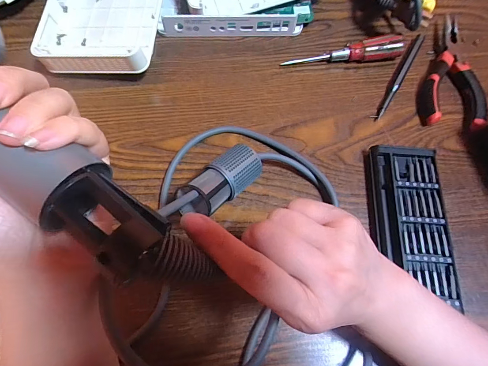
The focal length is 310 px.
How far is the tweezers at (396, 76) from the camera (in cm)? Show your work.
Opposite edges: (421, 33), (376, 120)
Real size across the view ≈ 11.2 cm
Size in the image = sqrt((421 - 376)^2 + (120 - 33)^2) = 98 px
Depth = focal length * real size / size in the image = 310 * 11.2 / 98 = 35.4 cm
